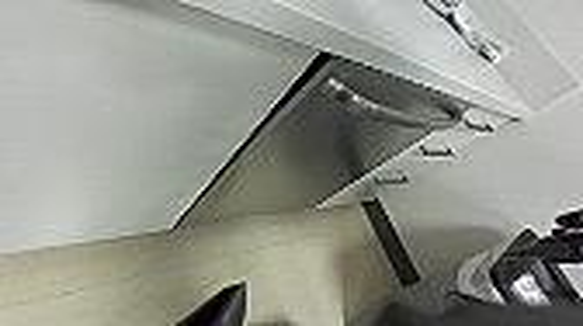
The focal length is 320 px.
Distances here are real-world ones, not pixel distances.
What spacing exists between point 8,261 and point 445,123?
1.158 meters

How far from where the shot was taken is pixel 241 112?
1.809ft

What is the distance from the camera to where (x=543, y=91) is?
121.0 centimetres

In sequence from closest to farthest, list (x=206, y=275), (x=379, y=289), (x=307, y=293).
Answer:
1. (x=206, y=275)
2. (x=307, y=293)
3. (x=379, y=289)

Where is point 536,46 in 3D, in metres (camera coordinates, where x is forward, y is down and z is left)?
(1.216, -0.451, -0.946)

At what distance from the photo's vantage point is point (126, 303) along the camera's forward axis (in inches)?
34.68

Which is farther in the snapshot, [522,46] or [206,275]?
[522,46]

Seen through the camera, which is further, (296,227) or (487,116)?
(296,227)

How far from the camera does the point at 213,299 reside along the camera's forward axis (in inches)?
4.24

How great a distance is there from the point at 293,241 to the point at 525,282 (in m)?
0.798

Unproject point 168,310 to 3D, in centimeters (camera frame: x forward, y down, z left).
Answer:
(92.8, 43.6, 36.3)

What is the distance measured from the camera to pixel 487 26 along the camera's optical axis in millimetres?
1328

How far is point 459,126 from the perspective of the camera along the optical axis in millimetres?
1038

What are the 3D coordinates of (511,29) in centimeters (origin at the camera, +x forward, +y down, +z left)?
(127.0, -54.1, -89.0)

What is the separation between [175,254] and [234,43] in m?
0.819

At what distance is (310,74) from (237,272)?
832 millimetres

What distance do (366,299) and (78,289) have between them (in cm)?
110.5

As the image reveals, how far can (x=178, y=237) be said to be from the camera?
1.056m

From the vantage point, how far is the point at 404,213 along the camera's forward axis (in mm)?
1618

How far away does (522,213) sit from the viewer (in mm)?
1264

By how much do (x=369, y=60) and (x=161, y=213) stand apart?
25.61 inches

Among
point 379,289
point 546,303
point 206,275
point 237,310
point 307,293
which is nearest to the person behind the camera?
point 237,310

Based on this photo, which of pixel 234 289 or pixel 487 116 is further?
pixel 487 116
